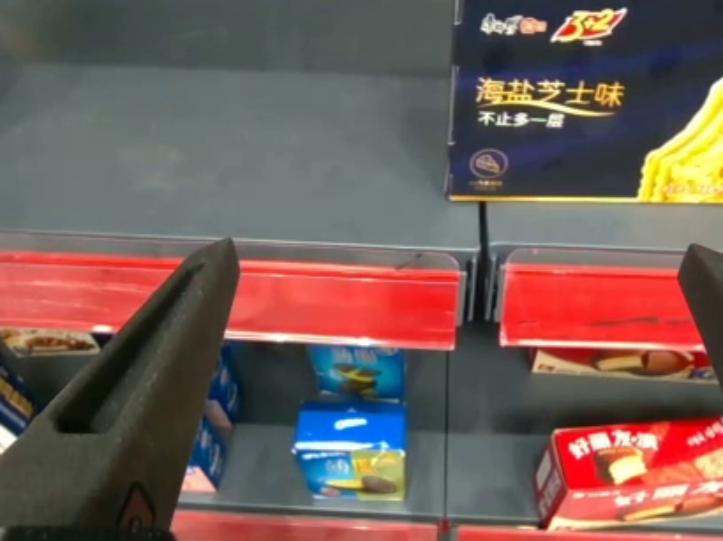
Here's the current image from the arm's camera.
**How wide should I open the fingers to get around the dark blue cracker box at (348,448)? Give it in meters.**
0.097

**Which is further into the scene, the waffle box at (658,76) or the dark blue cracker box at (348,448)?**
dark blue cracker box

